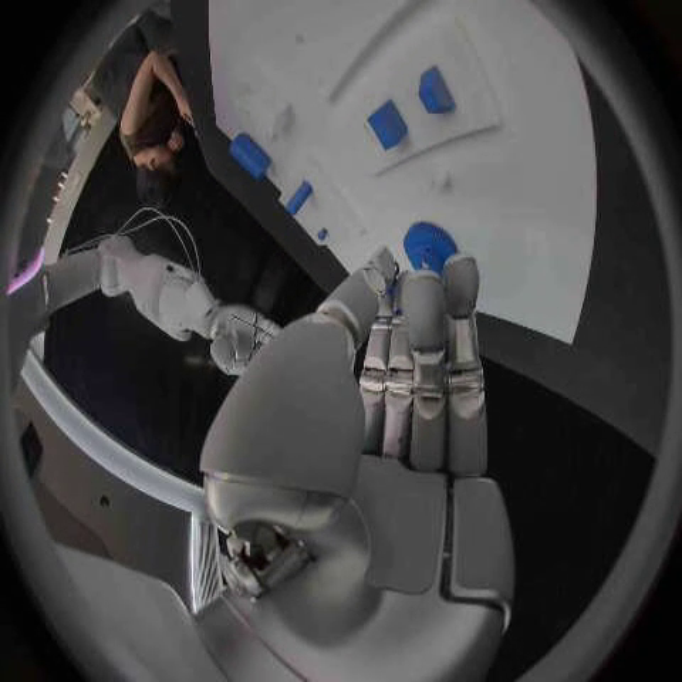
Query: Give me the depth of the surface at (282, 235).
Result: 21.4 inches
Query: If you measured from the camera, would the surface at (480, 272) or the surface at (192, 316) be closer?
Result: the surface at (480, 272)
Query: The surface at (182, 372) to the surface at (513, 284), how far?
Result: 61.9 inches
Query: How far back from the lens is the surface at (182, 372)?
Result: 41.2 inches
